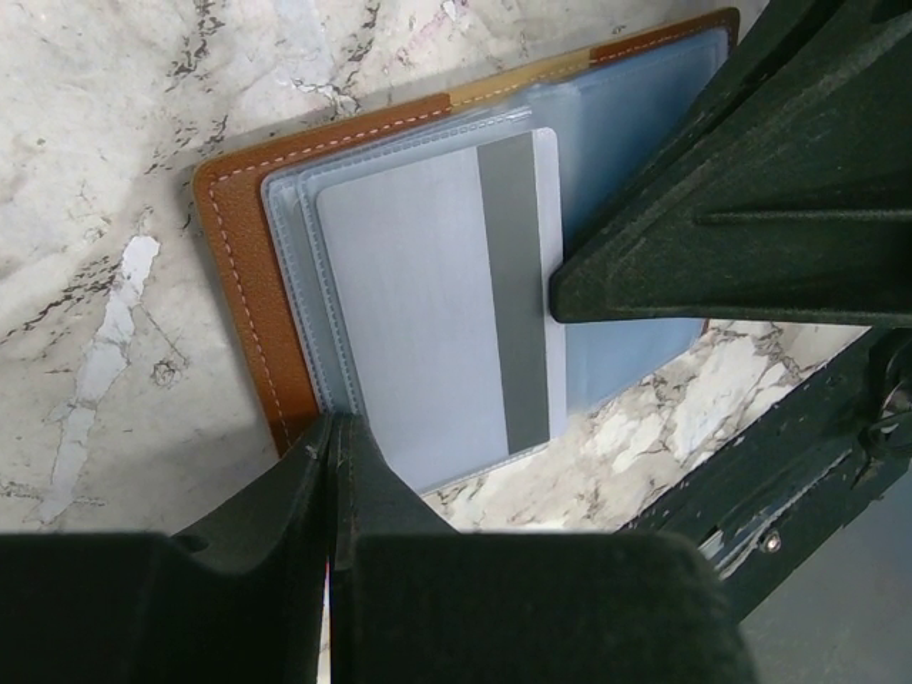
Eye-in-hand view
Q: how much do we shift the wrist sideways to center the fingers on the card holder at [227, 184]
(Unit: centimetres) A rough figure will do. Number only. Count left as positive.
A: 2
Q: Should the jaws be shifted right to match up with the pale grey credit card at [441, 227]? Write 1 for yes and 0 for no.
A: 1
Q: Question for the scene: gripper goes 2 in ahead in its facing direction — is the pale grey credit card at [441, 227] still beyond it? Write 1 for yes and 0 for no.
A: 0
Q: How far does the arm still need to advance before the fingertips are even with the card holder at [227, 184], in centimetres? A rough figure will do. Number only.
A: 2
